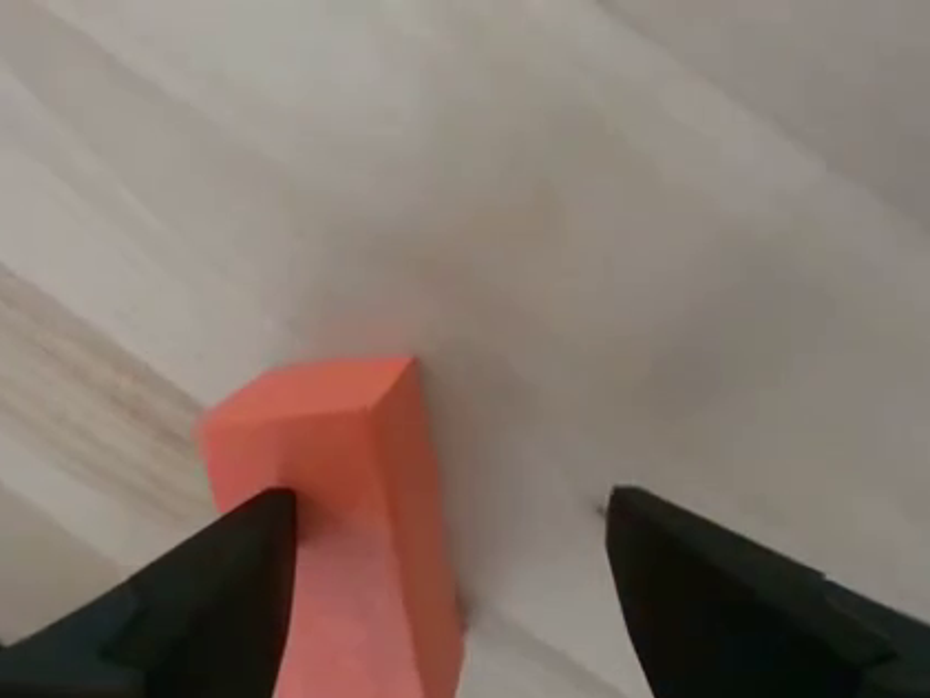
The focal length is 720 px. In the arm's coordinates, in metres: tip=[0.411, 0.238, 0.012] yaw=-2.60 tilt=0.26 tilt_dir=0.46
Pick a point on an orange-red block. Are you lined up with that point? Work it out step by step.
Orange-red block: pixel (316, 431)
Spot straight below the gripper: (486, 462)
Gap right in the picture: about -0.022 m
Gap up in the picture: about 0.014 m
Picture right, in the arm's axes = (cos(yaw), sin(yaw)) = (cos(-2.60), sin(-2.60)) = (-0.857, -0.516)
Picture up, in the arm's axes = (-sin(yaw), cos(yaw)) = (0.516, -0.857)
Move = gap right * picture right + gap up * picture up = -0.022 * (-0.857, -0.516) + 0.014 * (0.516, -0.857) = (0.026, -0.001) m
Target = tip + move = (0.411, 0.238) + (0.026, -0.001) = (0.437, 0.237) m
Length of the move = sqrt(0.026^2 + (-0.001)^2) = 0.026 m
Lined up (within 0.02 m)? 0.026 >= 0.02, so no
